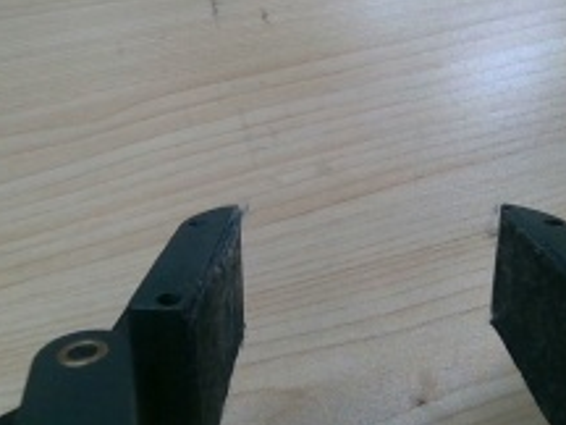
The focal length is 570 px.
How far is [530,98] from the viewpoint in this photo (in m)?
0.201

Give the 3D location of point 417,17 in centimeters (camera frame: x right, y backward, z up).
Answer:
(5.9, -24.3, 8.4)

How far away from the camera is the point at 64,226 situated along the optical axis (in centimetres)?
18.1

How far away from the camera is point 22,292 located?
0.165 meters

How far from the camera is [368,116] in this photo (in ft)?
0.665

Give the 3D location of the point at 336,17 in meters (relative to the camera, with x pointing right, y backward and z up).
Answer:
(0.024, -0.249, 0.086)

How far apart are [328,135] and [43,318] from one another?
10.6cm

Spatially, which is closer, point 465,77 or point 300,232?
point 300,232

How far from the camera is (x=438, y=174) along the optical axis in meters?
0.180

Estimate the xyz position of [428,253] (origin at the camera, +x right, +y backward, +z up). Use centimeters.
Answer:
(4.2, -16.0, -1.2)

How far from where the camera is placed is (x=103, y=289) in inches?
6.43

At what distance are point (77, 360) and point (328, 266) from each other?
100 millimetres

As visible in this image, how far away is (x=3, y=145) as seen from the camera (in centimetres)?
21.1

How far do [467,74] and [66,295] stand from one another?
0.160m

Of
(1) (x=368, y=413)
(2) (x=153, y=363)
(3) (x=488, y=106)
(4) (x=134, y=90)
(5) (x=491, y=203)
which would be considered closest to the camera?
(2) (x=153, y=363)

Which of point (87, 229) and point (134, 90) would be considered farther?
point (134, 90)

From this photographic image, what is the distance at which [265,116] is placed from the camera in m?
0.208

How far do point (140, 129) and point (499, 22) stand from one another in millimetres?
153

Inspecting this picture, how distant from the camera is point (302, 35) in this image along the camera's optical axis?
24.1 centimetres

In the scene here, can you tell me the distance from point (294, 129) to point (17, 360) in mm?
112

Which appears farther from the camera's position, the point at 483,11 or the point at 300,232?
the point at 483,11

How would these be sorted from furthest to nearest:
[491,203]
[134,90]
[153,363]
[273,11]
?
1. [273,11]
2. [134,90]
3. [491,203]
4. [153,363]

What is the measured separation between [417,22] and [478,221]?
0.112 meters
